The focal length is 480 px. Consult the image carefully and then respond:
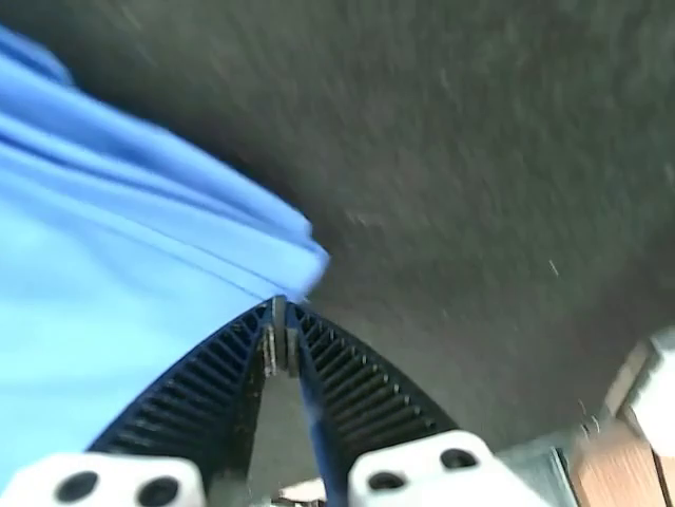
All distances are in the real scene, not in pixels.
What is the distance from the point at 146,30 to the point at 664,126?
124 mm

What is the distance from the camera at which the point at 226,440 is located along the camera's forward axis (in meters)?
0.085

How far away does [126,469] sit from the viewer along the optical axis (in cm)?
7.2

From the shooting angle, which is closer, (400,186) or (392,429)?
(392,429)

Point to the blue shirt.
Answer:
(137, 284)

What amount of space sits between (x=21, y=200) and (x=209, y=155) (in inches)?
2.04

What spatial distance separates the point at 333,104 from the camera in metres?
0.114

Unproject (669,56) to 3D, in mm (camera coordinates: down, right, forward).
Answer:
(-42, 77, 106)

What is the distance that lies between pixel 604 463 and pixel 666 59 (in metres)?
0.186

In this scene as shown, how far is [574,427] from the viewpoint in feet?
0.656

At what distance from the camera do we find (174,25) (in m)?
0.103

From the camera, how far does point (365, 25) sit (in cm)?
10.2

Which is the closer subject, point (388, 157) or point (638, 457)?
point (388, 157)

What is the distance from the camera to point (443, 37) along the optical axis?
10.4cm

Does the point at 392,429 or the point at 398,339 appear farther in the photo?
the point at 398,339

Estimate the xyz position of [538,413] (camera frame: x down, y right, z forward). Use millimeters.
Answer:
(66, 85, 192)

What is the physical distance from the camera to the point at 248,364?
104mm

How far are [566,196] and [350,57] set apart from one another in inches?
2.75
